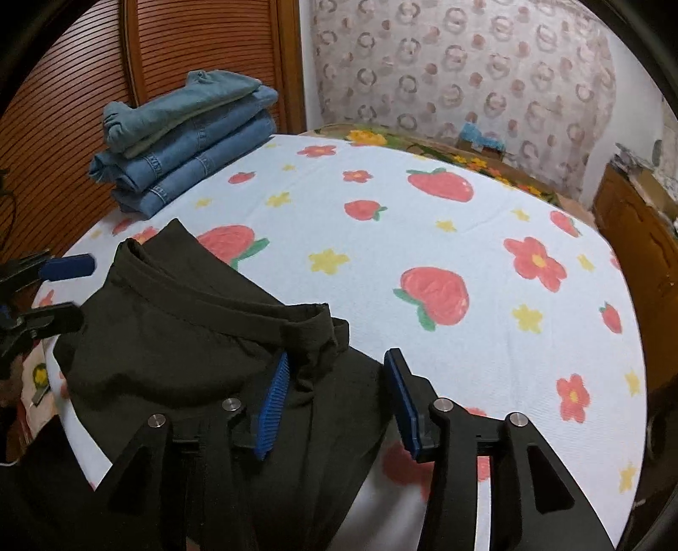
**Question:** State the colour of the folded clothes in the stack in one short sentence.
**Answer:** The folded clothes in the stack are blue.

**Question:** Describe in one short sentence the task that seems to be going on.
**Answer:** A robot seems to be folding clothes and stacking them.

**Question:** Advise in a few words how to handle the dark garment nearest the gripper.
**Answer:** Pinch the edges and smooth it flat.

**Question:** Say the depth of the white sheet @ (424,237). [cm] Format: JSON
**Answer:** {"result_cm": 21.7}

